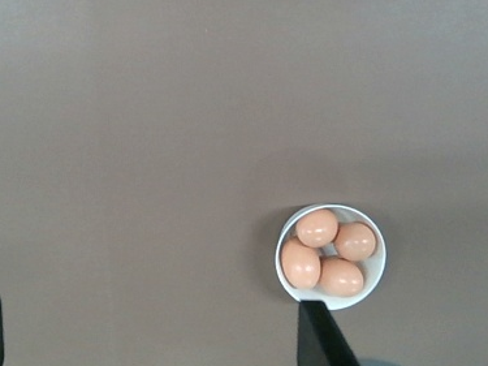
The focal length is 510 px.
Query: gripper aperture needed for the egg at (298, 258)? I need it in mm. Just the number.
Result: 41
